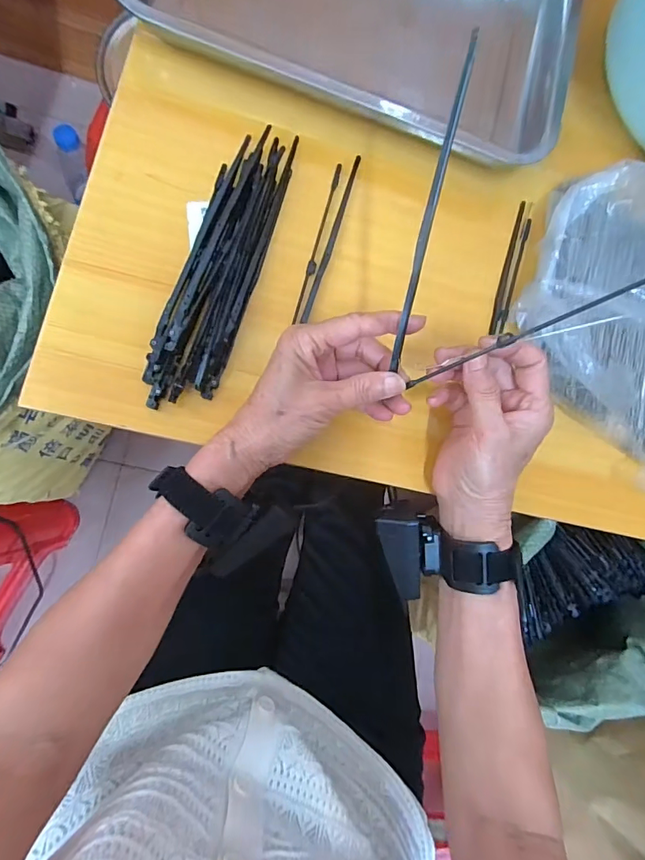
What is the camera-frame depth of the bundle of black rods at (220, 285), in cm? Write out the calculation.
Edges: (270, 125), (169, 402)
True size parallel to the image plane ≈ 21.5 cm
Apparent size = √((270 − 169)² + (402 − 125)²) = 295 px
Focal length ≈ 440 px
Distance = focal length × true size ÷ apparent size = 440 × 21.5 ÷ 295 = 32.1 cm
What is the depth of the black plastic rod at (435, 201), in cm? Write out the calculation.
Edges: (475, 29), (391, 371)
True size parallel to the image plane ≈ 19.5 cm
Apparent size = √((475 − 391)² + (371 − 29)²) = 352 px
Distance = focal length × true size ÷ apparent size = 440 × 19.5 ÷ 352 = 24.4 cm
